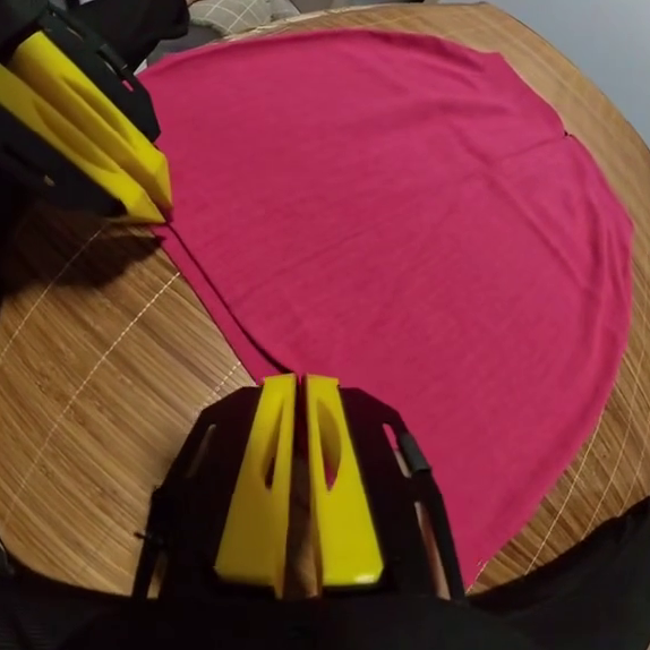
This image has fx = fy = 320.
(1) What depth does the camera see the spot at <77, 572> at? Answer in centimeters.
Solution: 16.0 centimeters or so.
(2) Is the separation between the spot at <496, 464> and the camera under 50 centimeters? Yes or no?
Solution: Yes
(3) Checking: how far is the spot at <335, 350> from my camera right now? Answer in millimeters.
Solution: 251 millimeters from the camera.
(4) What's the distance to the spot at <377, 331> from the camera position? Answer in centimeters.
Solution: I'd say 26.4 centimeters.
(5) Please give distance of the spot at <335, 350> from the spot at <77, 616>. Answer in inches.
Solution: It comes to 12.0 inches.
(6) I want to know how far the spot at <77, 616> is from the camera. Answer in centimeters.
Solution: Roughly 11.8 centimeters.
